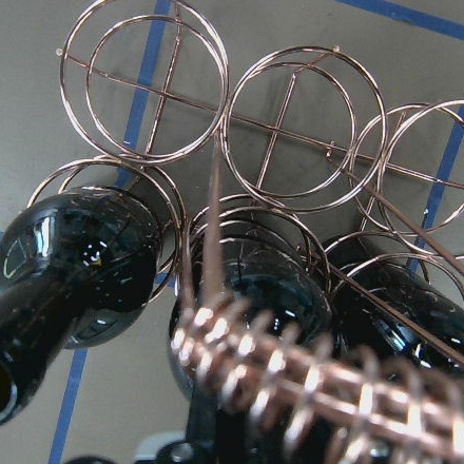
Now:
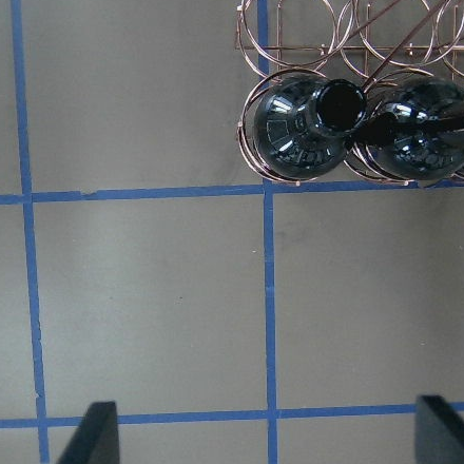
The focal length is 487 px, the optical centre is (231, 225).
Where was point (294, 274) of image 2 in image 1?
[106, 372]
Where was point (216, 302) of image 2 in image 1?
hidden
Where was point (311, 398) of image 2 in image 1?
out of view
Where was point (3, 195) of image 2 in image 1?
out of view
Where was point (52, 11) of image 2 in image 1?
out of view
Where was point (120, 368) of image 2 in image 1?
out of view
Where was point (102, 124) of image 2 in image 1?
out of view
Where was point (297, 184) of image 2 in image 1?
hidden
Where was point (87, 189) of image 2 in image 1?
out of view
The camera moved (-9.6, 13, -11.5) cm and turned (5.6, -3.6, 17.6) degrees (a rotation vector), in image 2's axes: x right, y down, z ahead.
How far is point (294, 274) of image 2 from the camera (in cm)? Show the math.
Same point in image 1: (106, 372)
Lens distortion: small
Corrected for the turn = (106, 372) rotated by (-5.6, 3.6, -17.6) degrees = (192, 451)
Disparity in y = 451 - 274 = 177 px
Pixels from centre = 451 - 225 = 226 px
Depth = (focal length * move down - pixels from centre * move ahead) / disparity = (487 * 13 - 226 * (-11.5)) / 177 = (6331 - (-2599)) / 177 = 8930 / 177 = 50.5 cm
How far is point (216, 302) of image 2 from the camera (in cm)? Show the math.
Same point in image 1: hidden, so can't triangulate
Depth: about 50.8 cm
